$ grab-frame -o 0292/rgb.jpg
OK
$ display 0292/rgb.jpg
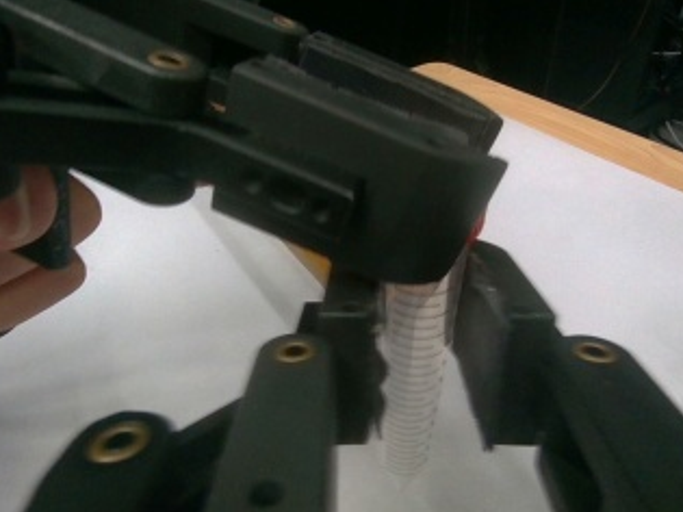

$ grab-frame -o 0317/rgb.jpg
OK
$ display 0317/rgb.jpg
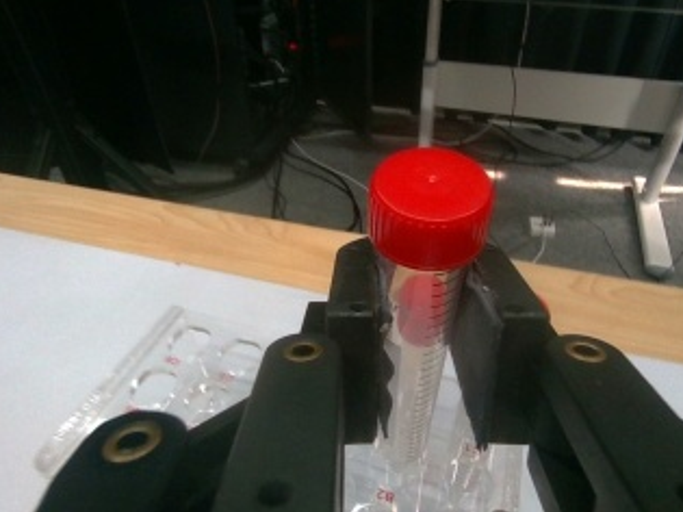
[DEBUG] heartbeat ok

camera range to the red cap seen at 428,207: 6.3 centimeters.
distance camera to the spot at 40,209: 46.2 centimeters.
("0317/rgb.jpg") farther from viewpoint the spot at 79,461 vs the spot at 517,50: The spot at 517,50.
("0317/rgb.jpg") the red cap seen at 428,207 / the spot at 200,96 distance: 147.4 centimeters.
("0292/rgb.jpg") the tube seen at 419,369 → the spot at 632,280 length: 23.7 centimeters.
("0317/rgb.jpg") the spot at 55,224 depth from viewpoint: 44.1 centimeters.
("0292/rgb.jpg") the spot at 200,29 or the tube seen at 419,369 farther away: The tube seen at 419,369.
